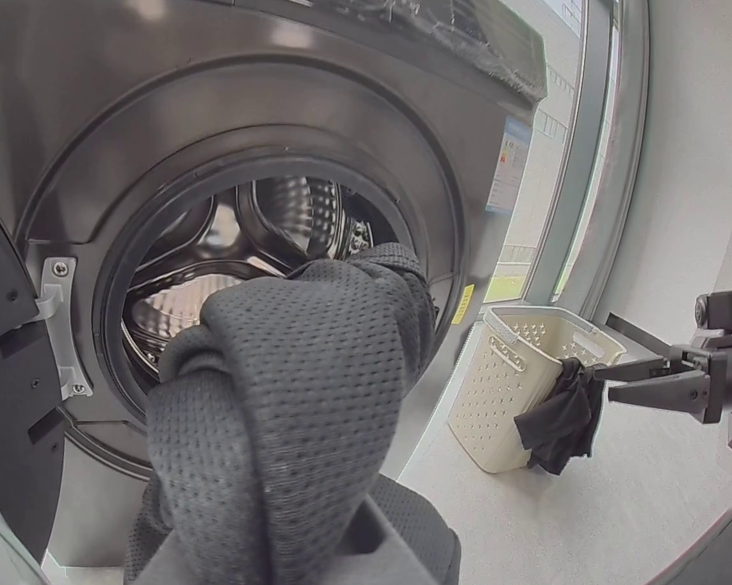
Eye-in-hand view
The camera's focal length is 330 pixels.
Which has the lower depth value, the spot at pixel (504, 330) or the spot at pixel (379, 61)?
The spot at pixel (379, 61)
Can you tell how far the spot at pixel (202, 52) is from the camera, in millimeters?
Approx. 160 mm
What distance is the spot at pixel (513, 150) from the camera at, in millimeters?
Approx. 373 mm
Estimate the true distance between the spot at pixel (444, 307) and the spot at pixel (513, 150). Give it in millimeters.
Approx. 206 mm
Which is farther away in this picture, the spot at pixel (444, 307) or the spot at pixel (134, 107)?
The spot at pixel (444, 307)
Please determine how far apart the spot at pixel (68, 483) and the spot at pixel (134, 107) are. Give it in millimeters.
Approx. 377 mm
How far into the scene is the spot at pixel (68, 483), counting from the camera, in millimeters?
Approx. 235 mm
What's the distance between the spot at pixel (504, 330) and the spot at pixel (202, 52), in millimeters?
Approx. 772 mm
